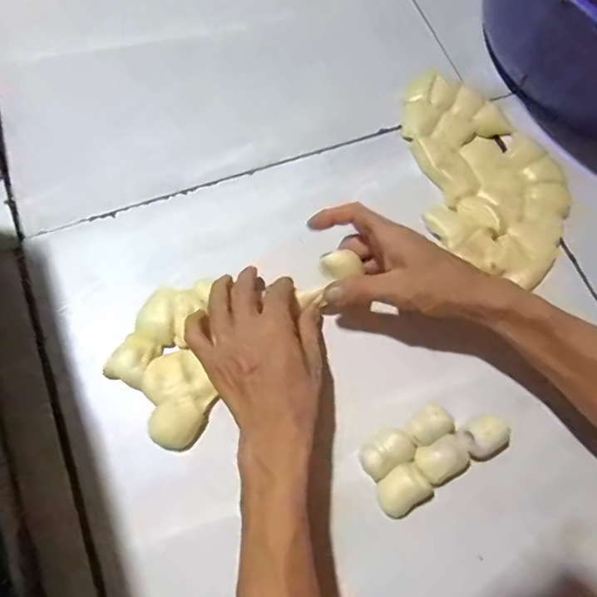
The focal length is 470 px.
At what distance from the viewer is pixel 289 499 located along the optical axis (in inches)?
12.05

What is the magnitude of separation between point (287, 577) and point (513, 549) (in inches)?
8.58

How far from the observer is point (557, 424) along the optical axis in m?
0.410

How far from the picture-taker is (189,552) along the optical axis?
1.301 ft

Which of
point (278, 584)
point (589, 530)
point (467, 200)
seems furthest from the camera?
point (467, 200)

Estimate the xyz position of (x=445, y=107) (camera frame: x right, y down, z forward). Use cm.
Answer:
(16.2, -21.1, 51.6)

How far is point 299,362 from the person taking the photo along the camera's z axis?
351 mm

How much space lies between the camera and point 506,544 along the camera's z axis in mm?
392

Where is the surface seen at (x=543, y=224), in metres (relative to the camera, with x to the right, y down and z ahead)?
(0.247, -0.074, 0.472)

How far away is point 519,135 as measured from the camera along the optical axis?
507 millimetres

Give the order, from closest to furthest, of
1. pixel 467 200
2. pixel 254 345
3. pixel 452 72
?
1. pixel 254 345
2. pixel 467 200
3. pixel 452 72

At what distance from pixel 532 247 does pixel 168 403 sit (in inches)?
14.52

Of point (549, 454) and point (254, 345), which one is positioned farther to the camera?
point (549, 454)

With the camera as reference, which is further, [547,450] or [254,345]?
[547,450]

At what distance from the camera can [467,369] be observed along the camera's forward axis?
427 mm

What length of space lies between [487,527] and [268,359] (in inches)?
9.51

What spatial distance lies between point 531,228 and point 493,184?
2.35 inches

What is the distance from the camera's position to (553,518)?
0.395m

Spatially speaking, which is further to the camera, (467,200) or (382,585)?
(467,200)

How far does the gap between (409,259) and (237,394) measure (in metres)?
0.167

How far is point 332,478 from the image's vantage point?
0.392m

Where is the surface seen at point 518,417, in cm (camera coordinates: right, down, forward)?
(19.4, 10.5, 41.3)

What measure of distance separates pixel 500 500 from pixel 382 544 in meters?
0.110
